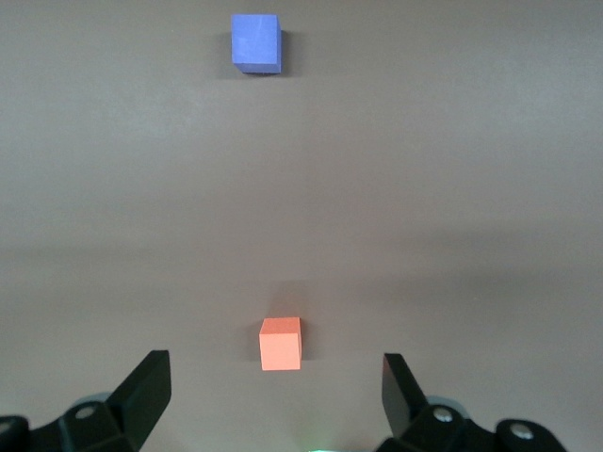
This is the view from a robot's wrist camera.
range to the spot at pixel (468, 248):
59cm
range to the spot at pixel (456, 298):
60cm
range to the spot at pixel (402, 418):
12cm
